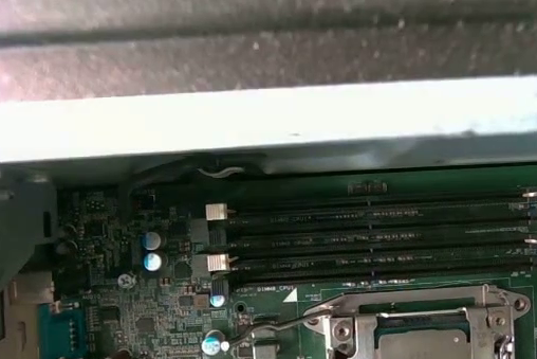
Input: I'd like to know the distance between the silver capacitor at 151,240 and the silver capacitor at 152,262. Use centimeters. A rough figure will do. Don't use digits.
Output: one centimetre
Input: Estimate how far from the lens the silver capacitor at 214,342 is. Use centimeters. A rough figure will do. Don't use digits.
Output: eighteen centimetres
